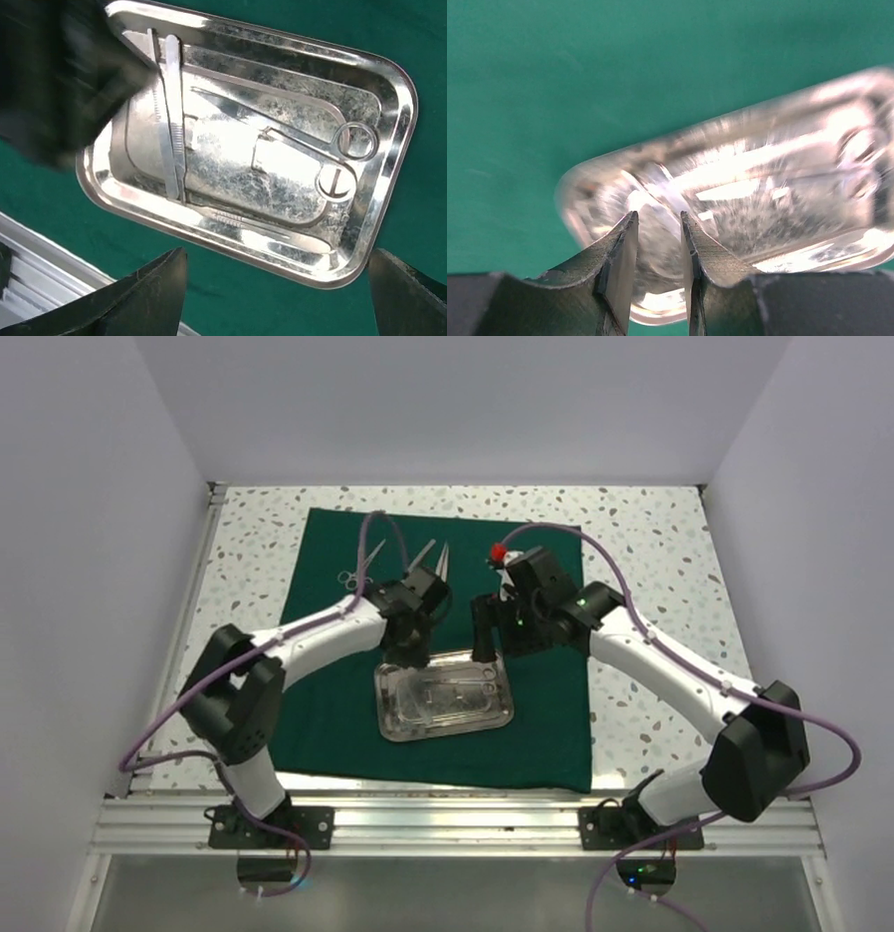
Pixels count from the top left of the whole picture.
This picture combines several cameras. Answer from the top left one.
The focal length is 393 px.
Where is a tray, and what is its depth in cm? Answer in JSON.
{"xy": [393, 134], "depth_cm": 24.9}
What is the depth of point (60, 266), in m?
0.39
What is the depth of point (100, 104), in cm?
19.7
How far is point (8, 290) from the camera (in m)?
0.42
